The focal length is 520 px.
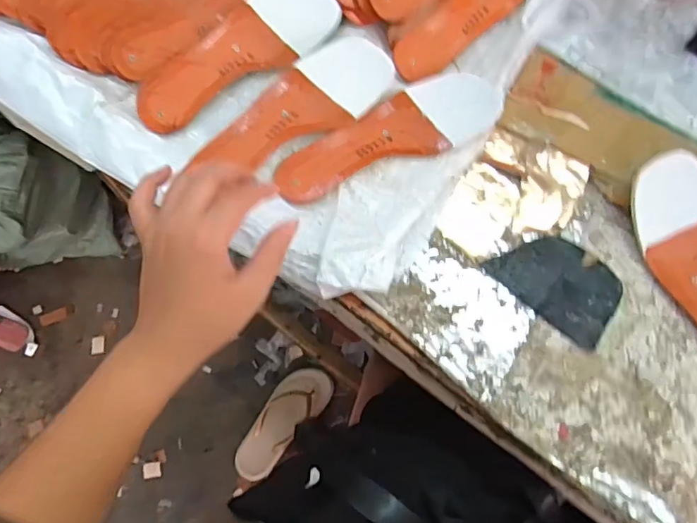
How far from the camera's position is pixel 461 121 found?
514 millimetres

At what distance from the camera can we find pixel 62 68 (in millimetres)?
522

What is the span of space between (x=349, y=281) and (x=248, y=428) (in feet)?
2.50

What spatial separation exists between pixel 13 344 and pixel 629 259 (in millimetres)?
1113

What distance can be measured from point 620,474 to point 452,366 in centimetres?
15.0

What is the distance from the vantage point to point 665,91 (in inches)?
21.09

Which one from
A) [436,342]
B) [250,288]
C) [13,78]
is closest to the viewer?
[250,288]

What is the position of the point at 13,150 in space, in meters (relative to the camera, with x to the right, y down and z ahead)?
(-0.616, -0.204, 0.932)

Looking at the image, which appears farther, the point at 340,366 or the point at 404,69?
the point at 340,366

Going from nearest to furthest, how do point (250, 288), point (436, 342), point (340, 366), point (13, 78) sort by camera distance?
point (250, 288) → point (436, 342) → point (13, 78) → point (340, 366)

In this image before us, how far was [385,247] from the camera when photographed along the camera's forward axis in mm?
462

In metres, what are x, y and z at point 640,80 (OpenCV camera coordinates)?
(0.303, -0.189, 0.543)

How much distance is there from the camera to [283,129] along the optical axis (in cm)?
50.6

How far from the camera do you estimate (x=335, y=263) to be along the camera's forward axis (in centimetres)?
45.4

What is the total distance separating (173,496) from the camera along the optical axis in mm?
1098

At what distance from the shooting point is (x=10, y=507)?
1.039 feet

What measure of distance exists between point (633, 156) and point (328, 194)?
300 mm

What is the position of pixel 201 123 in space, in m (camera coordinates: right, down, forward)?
(-0.151, -0.141, 0.522)

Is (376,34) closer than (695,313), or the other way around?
(695,313)

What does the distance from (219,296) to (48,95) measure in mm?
335

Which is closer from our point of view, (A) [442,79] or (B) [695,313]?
(B) [695,313]

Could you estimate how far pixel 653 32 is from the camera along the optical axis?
56.2 centimetres

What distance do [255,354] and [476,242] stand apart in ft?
2.54
